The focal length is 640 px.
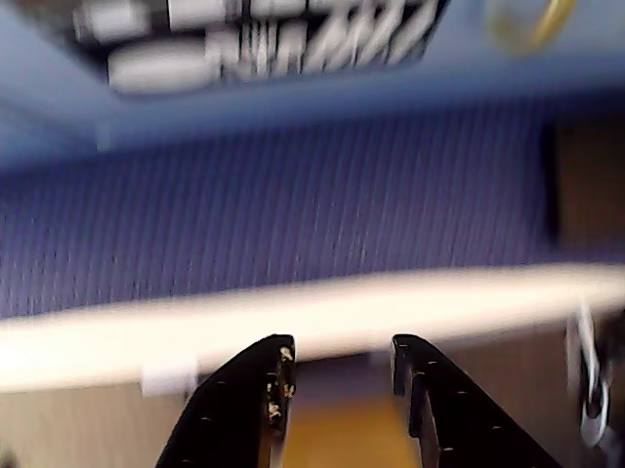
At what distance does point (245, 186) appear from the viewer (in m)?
0.377
